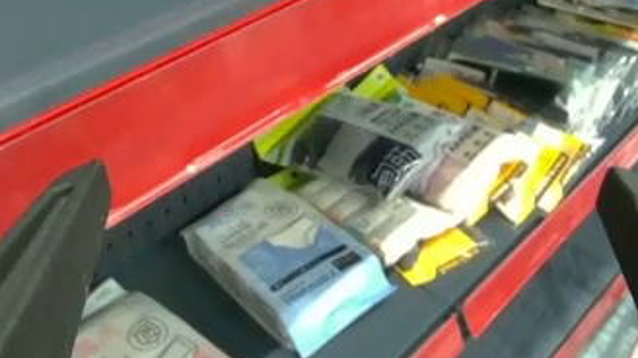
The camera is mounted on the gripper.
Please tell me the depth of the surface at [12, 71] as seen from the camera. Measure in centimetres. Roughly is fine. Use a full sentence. The surface at [12, 71] has a depth from the camera of 20 centimetres.
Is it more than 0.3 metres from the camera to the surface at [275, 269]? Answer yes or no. Yes
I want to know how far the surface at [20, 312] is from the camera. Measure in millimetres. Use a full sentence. The camera is separated from the surface at [20, 312] by 90 millimetres.
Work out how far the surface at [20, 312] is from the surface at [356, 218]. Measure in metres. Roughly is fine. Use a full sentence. The surface at [20, 312] and the surface at [356, 218] are 0.59 metres apart.
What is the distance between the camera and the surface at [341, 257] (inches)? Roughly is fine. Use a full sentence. Seen from the camera, the surface at [341, 257] lies at a depth of 25 inches.
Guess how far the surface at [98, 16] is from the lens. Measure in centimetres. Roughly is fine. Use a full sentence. The estimated depth of the surface at [98, 16] from the camera is 23 centimetres.
